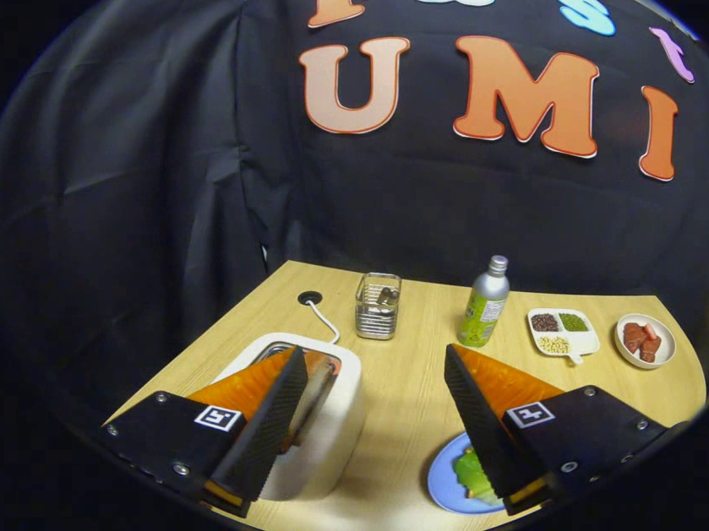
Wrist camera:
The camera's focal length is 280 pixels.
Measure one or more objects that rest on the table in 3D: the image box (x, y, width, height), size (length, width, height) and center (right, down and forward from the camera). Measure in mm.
metal wire basket: [355, 273, 46, 67], [101, 71, 102], [42, 93, 492] mm

